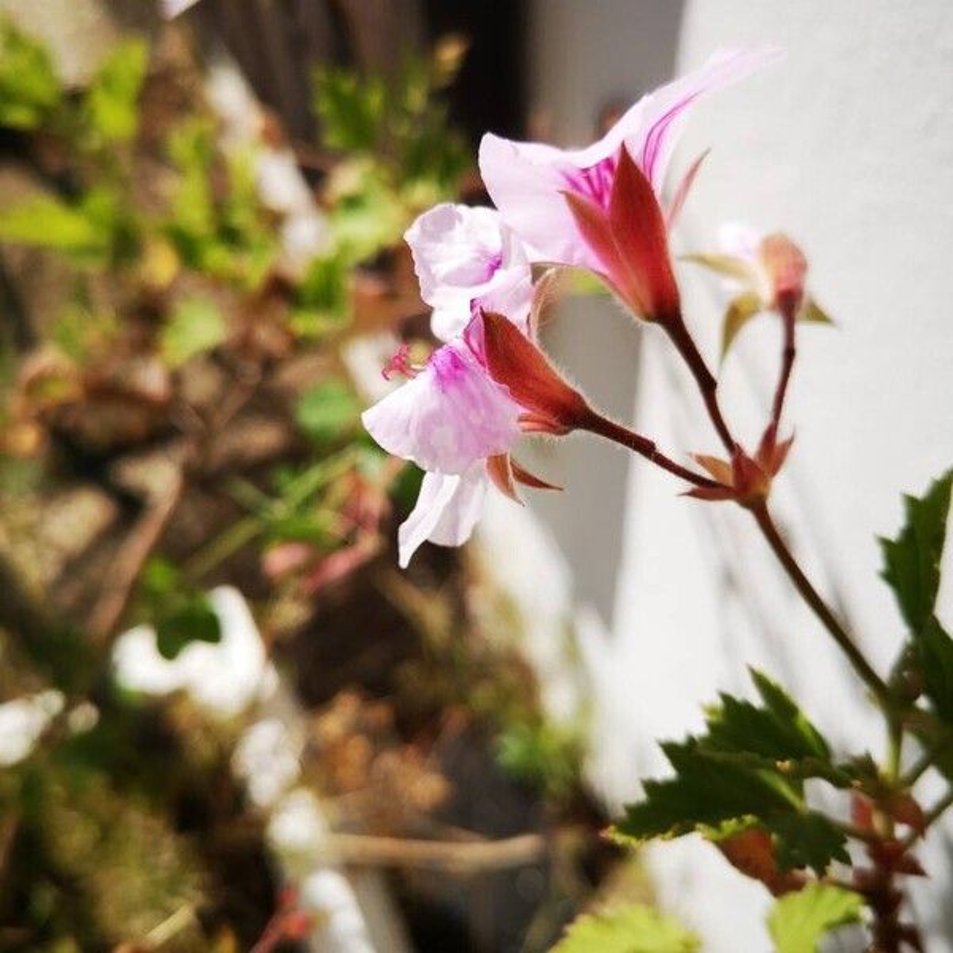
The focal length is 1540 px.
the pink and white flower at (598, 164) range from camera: 6.7 inches
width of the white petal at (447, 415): 0.5 inches
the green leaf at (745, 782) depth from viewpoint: 7.5 inches
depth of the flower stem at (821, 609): 7.1 inches
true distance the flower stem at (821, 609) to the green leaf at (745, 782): 1.0 inches
